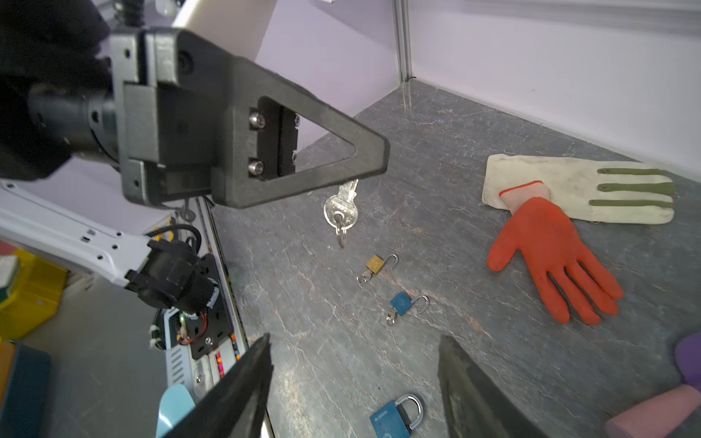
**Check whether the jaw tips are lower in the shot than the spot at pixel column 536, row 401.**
no

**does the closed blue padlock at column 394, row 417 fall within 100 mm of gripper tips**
no

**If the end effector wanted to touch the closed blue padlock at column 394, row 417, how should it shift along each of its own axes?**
right 50 mm; down 250 mm; forward 96 mm

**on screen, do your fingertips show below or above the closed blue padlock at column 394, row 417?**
above

